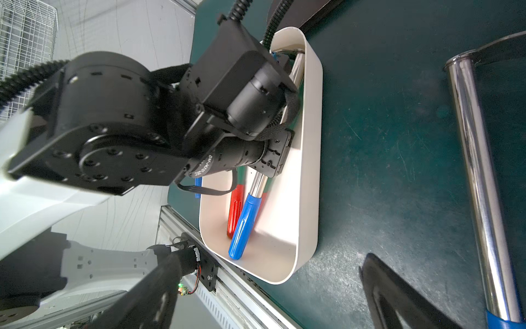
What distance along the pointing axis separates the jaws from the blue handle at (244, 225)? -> about 19.1 cm
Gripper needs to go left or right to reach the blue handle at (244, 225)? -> left
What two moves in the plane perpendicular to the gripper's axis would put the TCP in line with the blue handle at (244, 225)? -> left by 4.5 cm, then down by 16.2 cm
